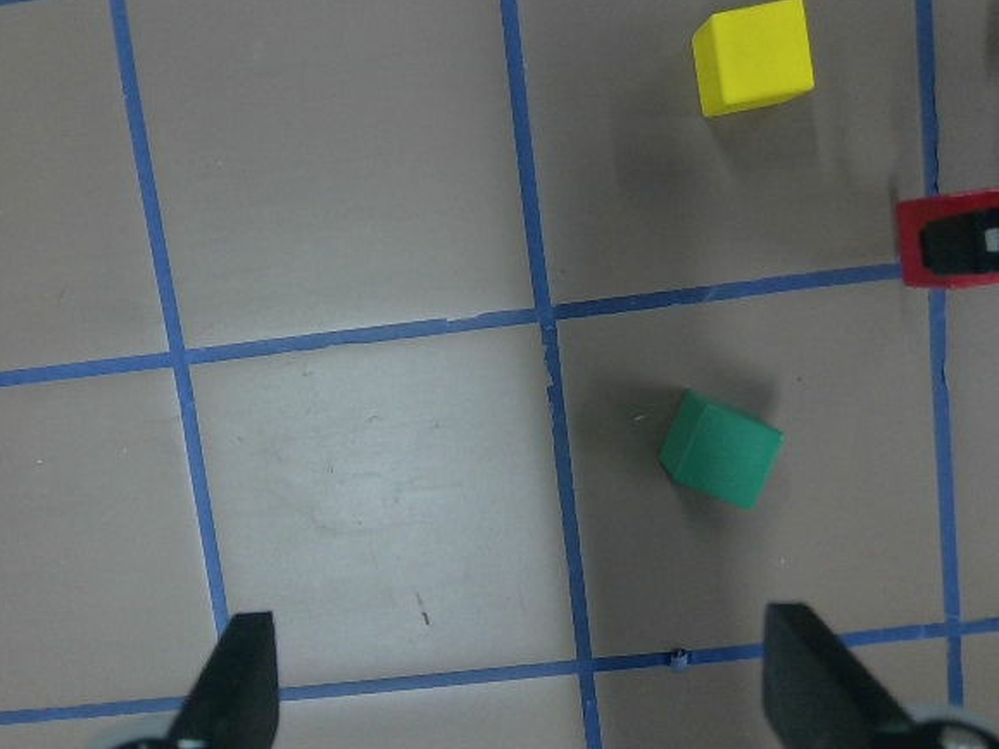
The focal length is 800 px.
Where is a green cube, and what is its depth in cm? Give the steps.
Pixel: (720, 451)
Edges: (669, 430), (768, 471)
Size in the image = √((768 − 669)² + (471 − 430)²) = 107 px
Actual size ≈ 6.2 cm
Distance = focal length × actual size / size in the image = 800 × 6.2 / 107 = 46.4 cm
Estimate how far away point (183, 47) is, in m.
0.498
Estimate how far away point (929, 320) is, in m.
0.498
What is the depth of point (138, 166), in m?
0.509
